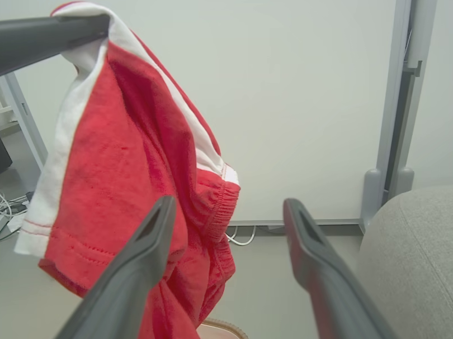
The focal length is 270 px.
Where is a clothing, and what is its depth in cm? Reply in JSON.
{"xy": [135, 153], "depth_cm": 14.1}
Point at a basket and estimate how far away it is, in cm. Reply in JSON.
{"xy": [222, 336], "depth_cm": 48.0}
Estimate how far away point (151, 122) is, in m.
0.152
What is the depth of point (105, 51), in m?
0.134
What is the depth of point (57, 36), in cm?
12.5
